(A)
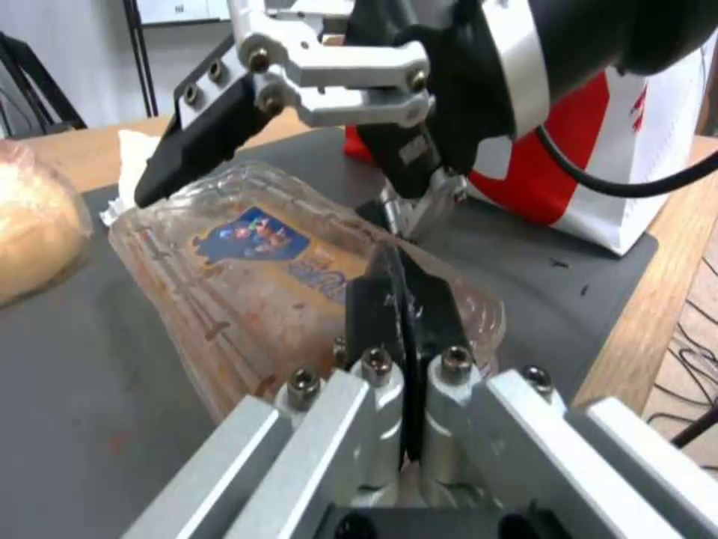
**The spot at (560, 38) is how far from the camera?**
10.7 cm.

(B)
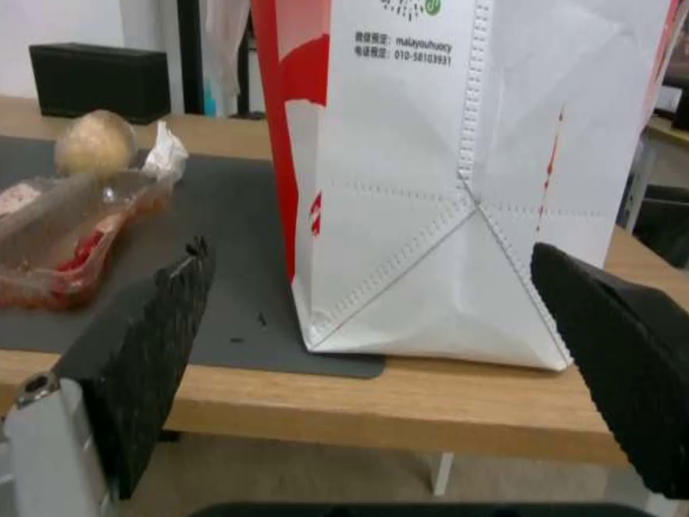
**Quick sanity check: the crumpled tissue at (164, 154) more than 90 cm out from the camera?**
No.

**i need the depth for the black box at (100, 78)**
69.8 cm.

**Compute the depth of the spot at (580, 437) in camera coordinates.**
26.3 cm.

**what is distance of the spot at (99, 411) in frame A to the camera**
15.6 cm.

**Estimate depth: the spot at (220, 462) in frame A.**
6.9 cm.

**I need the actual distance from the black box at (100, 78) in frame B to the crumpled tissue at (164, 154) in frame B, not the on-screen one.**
33.8 cm.

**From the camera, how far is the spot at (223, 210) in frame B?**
46.7 cm.

